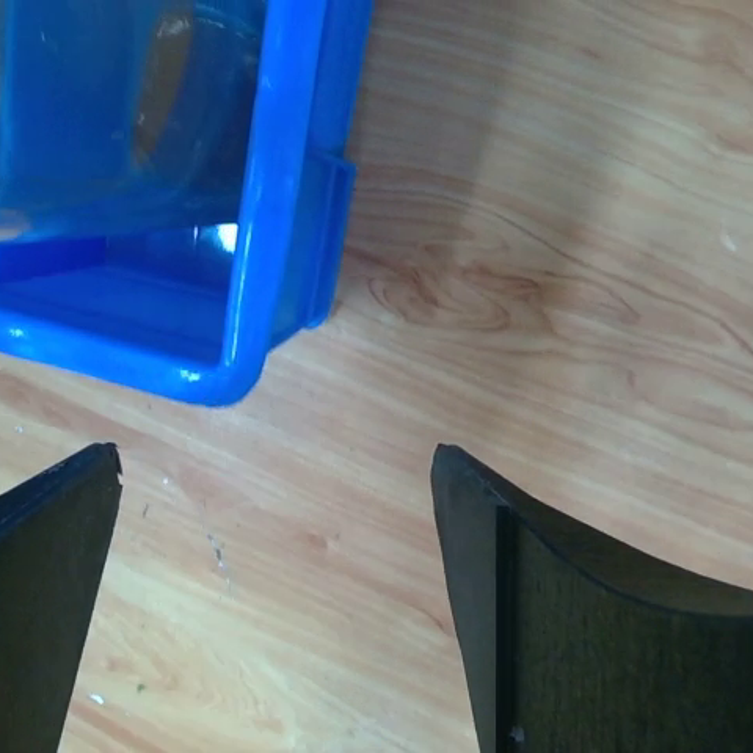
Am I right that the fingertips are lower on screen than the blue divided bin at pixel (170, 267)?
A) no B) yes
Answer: B
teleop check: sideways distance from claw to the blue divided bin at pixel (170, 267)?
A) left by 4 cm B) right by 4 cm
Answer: A
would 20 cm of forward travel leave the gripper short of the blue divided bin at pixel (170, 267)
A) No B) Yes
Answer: A
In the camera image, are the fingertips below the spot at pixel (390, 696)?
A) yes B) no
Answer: B
